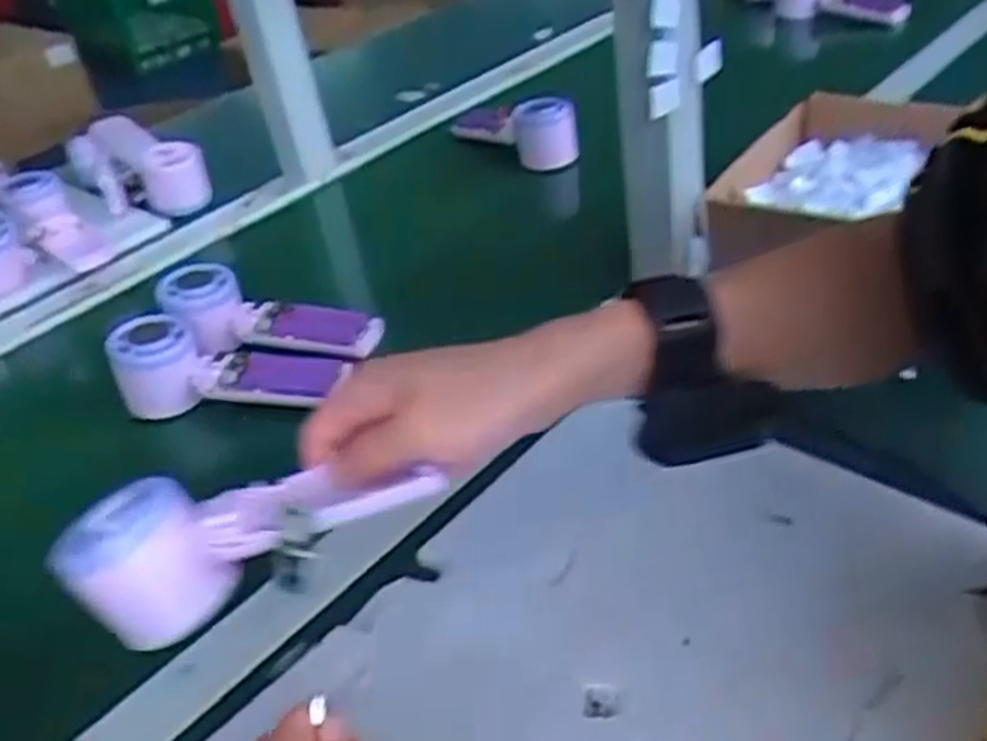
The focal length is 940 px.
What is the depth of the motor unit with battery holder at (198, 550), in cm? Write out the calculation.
Opposite edges: (124, 647), (436, 467)
True span: about 15.5 cm
Span in the image = sqrt((436 - 124)^2 + (647 - 467)^2) = 360 px
Depth = focal length * true span / span in the image = 940 * 15.5 / 360 = 40.5 cm
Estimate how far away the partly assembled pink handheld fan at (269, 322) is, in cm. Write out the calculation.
Opposite edges: (157, 281), (371, 354)
True span: about 17.1 cm
Span in the image = sqrt((371 - 157)^2 + (354 - 281)^2) = 226 px
Depth = focal length * true span / span in the image = 940 * 17.1 / 226 = 71.1 cm
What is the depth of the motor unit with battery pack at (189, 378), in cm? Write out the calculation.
Opposite edges: (114, 383), (350, 362)
True span: about 16.9 cm
Span in the image = sqrt((350 - 114)^2 + (383 - 362)^2) = 237 px
Depth = focal length * true span / span in the image = 940 * 16.9 / 237 = 67.0 cm
